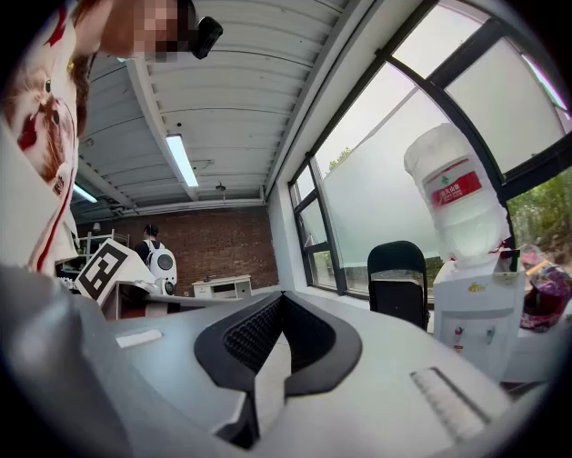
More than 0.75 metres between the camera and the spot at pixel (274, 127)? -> Yes
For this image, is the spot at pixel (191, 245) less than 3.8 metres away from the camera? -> Yes
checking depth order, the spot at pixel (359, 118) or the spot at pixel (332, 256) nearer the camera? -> The spot at pixel (359, 118)
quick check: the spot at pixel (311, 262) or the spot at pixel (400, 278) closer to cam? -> The spot at pixel (400, 278)
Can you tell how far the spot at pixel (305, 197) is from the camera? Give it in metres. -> Around 2.46 metres
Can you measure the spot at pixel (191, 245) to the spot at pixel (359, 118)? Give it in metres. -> Around 3.78 metres
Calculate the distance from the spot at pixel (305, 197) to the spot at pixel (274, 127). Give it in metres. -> Around 1.28 metres
